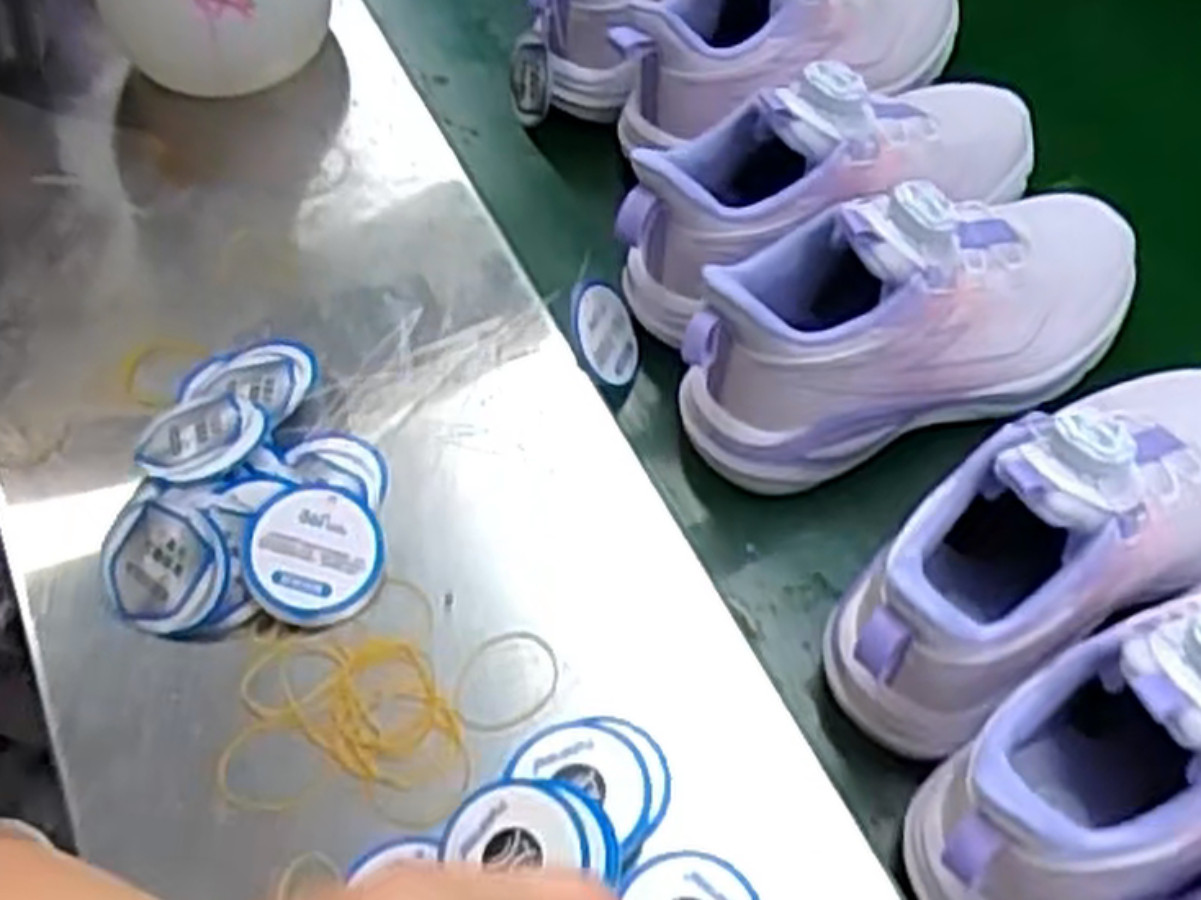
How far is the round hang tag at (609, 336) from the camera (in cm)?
56.9
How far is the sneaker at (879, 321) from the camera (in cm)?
53.3
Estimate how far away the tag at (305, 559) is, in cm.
47.6
